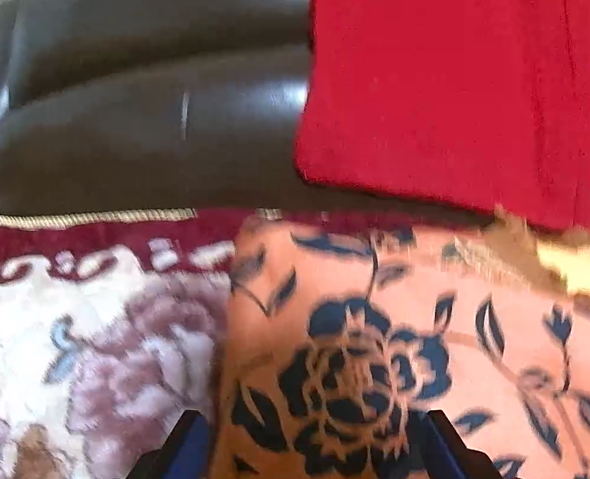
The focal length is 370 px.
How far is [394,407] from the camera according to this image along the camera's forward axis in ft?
0.39

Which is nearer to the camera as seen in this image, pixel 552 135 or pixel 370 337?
pixel 370 337

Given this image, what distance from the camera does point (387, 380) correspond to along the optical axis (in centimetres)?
12.7

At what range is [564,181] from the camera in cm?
28.5

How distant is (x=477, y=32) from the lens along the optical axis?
28.3 centimetres

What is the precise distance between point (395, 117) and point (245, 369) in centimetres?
25.2

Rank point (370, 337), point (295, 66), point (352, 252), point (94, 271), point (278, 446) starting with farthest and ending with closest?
point (295, 66), point (94, 271), point (352, 252), point (370, 337), point (278, 446)

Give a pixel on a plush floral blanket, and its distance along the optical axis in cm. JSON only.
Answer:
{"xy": [15, 364], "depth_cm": 18.0}

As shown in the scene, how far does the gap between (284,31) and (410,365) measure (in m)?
0.35

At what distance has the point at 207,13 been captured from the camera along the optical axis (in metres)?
0.35

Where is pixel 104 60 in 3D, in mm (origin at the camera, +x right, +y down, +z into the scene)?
(-239, -243, 385)

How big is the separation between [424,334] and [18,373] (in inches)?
9.45

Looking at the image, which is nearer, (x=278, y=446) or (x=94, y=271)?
(x=278, y=446)

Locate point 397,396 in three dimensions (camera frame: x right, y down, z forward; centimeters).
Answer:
(3.8, 5.7, 12.3)

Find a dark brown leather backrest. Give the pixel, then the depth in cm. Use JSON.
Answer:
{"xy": [146, 90], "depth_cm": 34.0}

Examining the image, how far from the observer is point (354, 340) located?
0.458 ft

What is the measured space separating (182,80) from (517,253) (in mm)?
333

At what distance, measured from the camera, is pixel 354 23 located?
0.30 meters

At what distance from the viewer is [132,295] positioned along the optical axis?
8.75 inches
